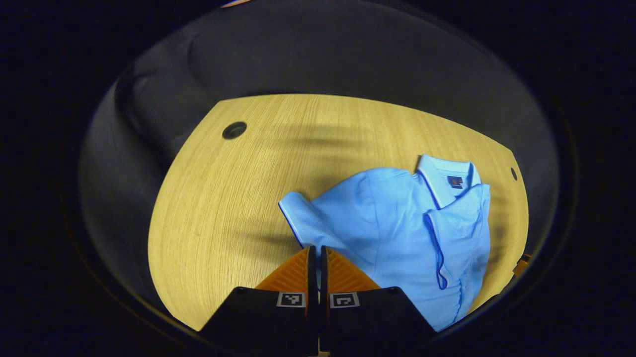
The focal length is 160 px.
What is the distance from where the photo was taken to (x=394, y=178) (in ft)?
0.73

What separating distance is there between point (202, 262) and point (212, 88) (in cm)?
47.3

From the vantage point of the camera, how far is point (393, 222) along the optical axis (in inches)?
7.59

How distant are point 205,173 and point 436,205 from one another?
401 millimetres

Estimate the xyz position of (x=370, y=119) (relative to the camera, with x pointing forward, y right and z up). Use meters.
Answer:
(0.301, 0.110, 0.152)

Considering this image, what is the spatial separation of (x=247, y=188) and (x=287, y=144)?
113 millimetres

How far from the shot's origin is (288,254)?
18.3 cm

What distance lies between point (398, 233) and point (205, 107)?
1.932 feet

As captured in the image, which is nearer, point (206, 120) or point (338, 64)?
point (338, 64)

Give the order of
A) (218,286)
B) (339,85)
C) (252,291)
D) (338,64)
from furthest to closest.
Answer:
(339,85), (338,64), (218,286), (252,291)

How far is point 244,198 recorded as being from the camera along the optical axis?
222 mm

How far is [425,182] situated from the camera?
8.46 inches

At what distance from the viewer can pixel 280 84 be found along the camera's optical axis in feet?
0.98

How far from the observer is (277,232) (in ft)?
0.65

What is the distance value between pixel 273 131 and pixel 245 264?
266 mm

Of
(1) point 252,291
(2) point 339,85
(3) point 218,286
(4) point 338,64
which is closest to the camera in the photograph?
(1) point 252,291

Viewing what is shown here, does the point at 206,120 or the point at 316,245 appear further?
the point at 206,120

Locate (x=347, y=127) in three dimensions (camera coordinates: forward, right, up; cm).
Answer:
(29.0, 5.6, 12.3)

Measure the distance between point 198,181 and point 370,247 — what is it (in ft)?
1.02

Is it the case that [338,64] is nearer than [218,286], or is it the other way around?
[218,286]

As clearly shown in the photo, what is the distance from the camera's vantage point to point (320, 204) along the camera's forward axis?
20.6 centimetres

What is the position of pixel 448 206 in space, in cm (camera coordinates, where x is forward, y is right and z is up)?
(18.8, 20.7, -4.3)

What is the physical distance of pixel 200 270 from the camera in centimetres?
15.9
